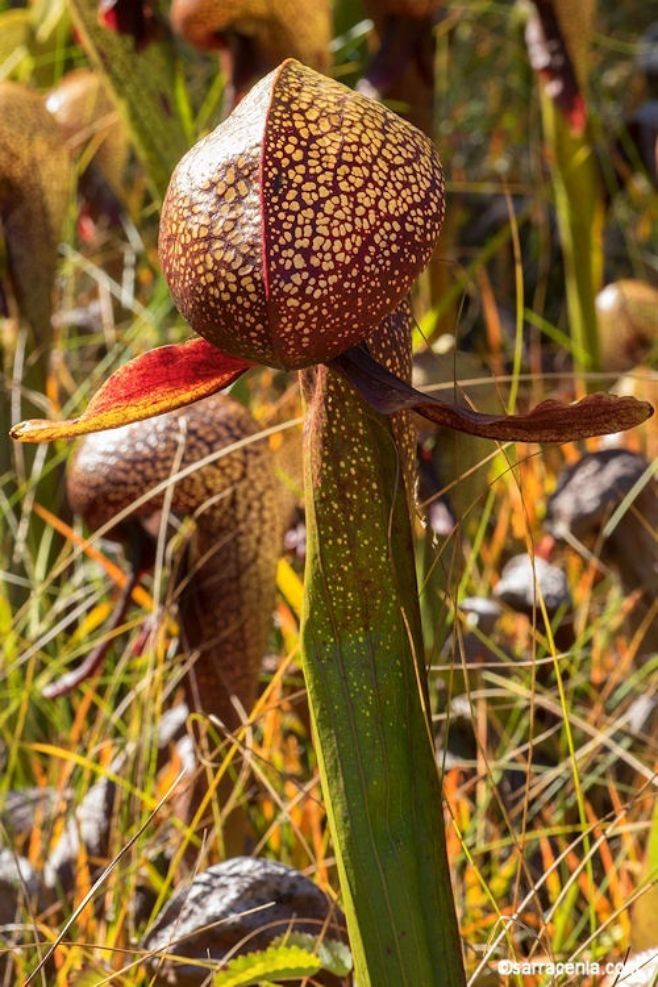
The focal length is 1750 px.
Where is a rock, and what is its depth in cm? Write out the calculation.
Position in the image: (532, 586)
Edge pixels: (500, 577), (570, 595)
Size in pixels = √((570 - 500)² + (595 - 577)²) = 72 px
Actual size ≈ 3.5 cm
Distance = focal length × actual size / size in pixels = 1750 × 3.5 / 72 = 85.1 cm
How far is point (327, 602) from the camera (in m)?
0.499
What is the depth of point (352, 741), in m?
0.495
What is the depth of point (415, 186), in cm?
47.3
